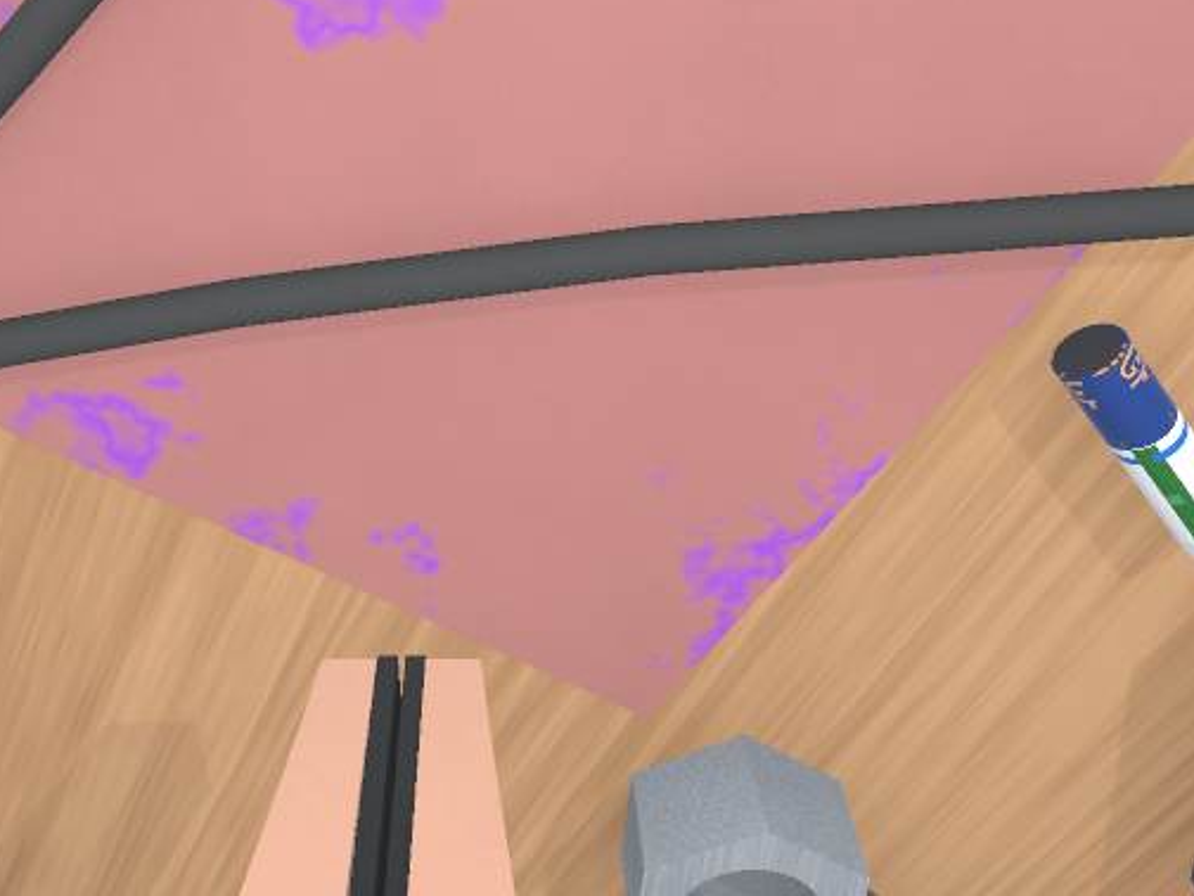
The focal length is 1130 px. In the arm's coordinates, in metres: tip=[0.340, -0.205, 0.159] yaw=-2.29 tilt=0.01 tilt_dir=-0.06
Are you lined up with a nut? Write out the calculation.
Nut: pixel (740, 828)
Where the gripper would land: (436, 380)
Offset right in the picture ≈ 0.049 m
Offset up in the picture ≈ -0.078 m
Picture right, in the arm's axes = (cos(yaw), sin(yaw)) = (cos(-2.29), sin(-2.29)) = (-0.659, -0.752)
Picture up, in the arm's axes = (-sin(yaw), cos(yaw)) = (0.752, -0.659)
Move = offset right × picture right + offset up × picture up = 0.049 × (-0.659, -0.752) + (-0.078) × (0.752, -0.659) = (-0.091, 0.015) m
Goal = tip + move = (0.340, -0.205) + (-0.091, 0.015) = (0.249, -0.190) m
Length of the move = √((-0.091)² + 0.015²) = 0.092 m
Lined up (within 0.02 m)? 0.092 ≥ 0.02, so no
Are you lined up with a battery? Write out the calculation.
Battery: pixel (1150, 439)
Where the gripper would land: (436, 380)
Offset right in the picture ≈ 0.102 m
Offset up in the picture ≈ -0.005 m
Picture right, in the arm's axes = (cos(yaw), sin(yaw)) = (cos(-2.29), sin(-2.29)) = (-0.659, -0.752)
Picture up, in the arm's axes = (-sin(yaw), cos(yaw)) = (0.752, -0.659)
Move = offset right × picture right + offset up × picture up = 0.102 × (-0.659, -0.752) + (-0.005) × (0.752, -0.659) = (-0.071, -0.073) m
Goal = tip + move = (0.340, -0.205) + (-0.071, -0.073) = (0.269, -0.278) m
Length of the move = √((-0.071)² + (-0.073)²) = 0.102 m
Lined up (within 0.02 m)? 0.102 ≥ 0.02, so no
